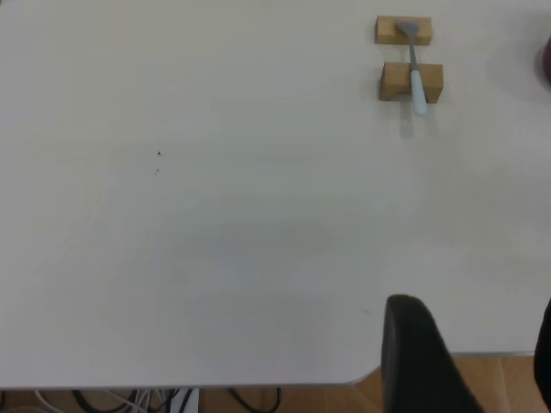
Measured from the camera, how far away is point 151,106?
573 mm

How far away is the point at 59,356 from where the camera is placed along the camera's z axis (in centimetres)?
45.9

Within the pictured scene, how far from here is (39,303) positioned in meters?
0.479

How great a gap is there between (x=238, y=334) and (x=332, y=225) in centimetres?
13.6

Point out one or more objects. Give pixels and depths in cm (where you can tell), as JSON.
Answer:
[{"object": "cup", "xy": [547, 64]}, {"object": "spoon", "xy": [414, 64], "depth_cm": 55.4}]

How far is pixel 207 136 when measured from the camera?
55.6 cm

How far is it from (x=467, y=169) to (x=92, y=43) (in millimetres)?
440

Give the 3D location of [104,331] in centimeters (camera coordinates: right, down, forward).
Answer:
(-15.5, 10.5, 46.7)

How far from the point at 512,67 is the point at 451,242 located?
9.08 inches

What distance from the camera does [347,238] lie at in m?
0.503

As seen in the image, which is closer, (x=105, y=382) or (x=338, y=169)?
(x=105, y=382)

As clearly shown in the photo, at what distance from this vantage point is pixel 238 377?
0.450 m

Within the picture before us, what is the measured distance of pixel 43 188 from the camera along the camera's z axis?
0.530 m

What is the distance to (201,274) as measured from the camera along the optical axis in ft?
1.607

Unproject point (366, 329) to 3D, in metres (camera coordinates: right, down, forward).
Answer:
(0.075, 0.103, 0.466)

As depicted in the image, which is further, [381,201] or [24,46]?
[24,46]

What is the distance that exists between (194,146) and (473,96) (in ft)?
0.998

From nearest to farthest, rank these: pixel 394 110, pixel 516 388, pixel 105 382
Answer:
pixel 105 382 → pixel 394 110 → pixel 516 388
